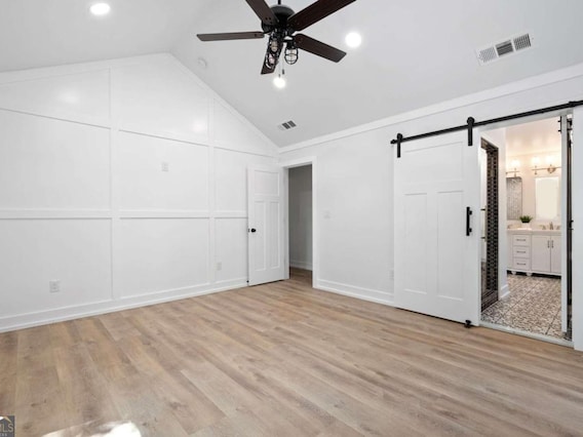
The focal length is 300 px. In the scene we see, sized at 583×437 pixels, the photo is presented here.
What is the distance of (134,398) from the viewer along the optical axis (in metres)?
1.93

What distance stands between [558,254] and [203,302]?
652 cm

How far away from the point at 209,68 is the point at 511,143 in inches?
237

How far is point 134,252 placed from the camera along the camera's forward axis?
398cm

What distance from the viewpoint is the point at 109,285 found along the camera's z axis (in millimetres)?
3750

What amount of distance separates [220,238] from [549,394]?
4133 mm

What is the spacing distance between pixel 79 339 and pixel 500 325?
14.4ft

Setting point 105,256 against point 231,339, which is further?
point 105,256

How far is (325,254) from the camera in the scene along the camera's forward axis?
4927 mm

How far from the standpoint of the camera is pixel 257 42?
3654 millimetres

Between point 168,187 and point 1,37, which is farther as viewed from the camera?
point 168,187

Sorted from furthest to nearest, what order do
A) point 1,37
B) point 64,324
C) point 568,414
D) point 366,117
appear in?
point 366,117, point 64,324, point 1,37, point 568,414

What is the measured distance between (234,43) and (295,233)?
4.60 meters

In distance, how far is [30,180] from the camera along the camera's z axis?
3218mm

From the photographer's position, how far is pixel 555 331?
3.13m

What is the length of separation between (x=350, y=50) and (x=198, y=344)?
3446 mm

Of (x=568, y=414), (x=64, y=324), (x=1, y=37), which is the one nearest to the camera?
(x=568, y=414)

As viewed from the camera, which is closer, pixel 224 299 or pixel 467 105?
pixel 467 105

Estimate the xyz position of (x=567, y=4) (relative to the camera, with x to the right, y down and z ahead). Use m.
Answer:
(2.11, -1.64, 2.38)

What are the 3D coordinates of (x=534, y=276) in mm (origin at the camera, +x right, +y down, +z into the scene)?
(4766, 1141, 6086)

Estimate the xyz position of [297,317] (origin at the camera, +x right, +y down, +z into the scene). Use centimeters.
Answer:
(6, 118, 356)

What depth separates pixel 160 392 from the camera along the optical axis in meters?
2.01

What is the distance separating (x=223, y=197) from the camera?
194 inches
